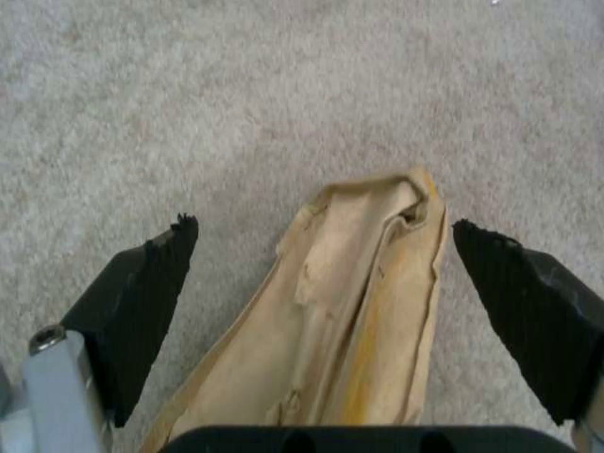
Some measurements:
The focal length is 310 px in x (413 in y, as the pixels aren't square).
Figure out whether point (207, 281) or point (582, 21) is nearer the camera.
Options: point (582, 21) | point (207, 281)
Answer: point (207, 281)
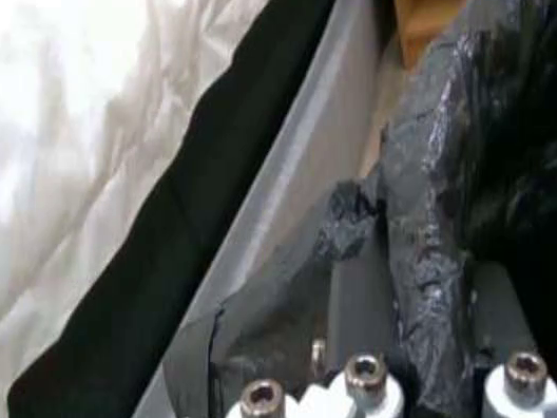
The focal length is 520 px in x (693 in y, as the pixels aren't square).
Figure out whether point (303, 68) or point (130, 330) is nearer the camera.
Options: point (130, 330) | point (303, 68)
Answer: point (130, 330)
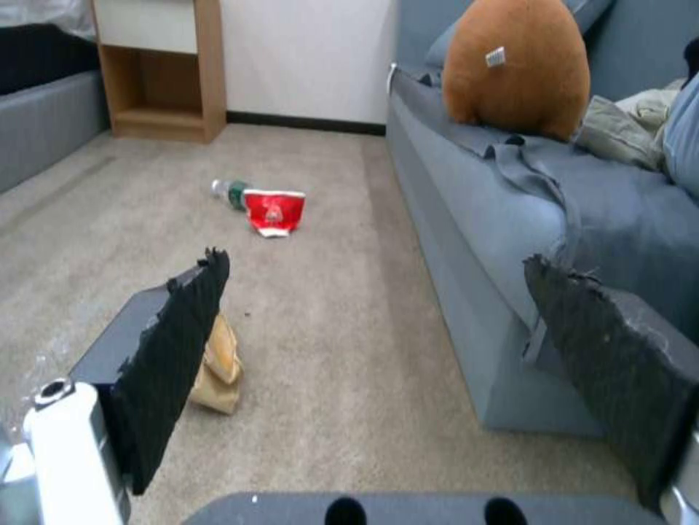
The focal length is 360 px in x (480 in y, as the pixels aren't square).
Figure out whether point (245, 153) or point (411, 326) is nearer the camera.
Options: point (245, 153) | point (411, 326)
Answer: point (411, 326)
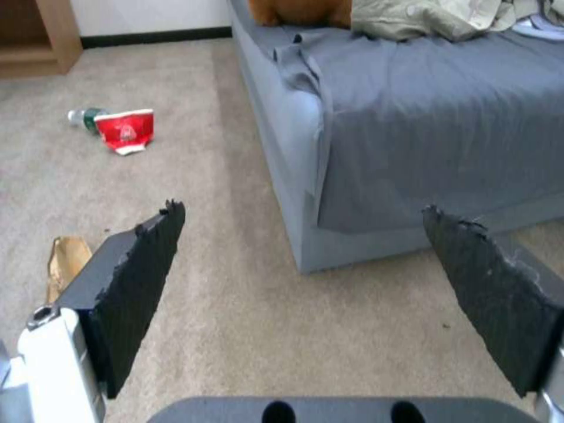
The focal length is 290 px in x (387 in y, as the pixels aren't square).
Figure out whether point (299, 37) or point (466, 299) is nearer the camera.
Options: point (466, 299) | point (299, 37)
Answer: point (466, 299)
